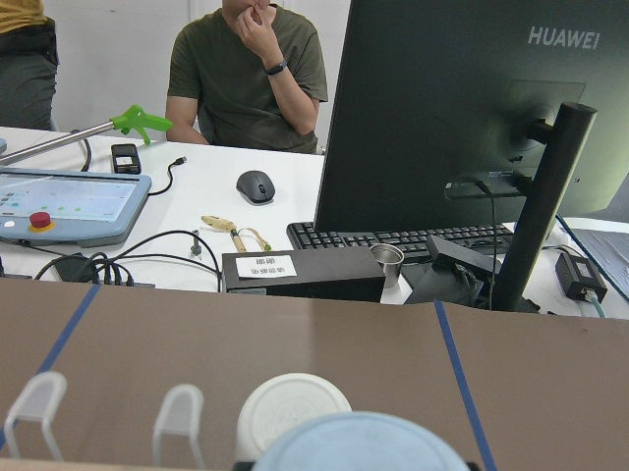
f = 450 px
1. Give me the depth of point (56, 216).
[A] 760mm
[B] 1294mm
A
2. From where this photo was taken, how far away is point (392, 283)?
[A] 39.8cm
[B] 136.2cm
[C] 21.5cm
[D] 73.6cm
D
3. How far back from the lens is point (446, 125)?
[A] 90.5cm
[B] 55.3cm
B
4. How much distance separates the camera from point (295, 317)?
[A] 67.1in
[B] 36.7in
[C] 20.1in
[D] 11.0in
C
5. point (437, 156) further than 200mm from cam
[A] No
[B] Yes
B
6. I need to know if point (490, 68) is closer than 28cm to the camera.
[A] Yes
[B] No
B
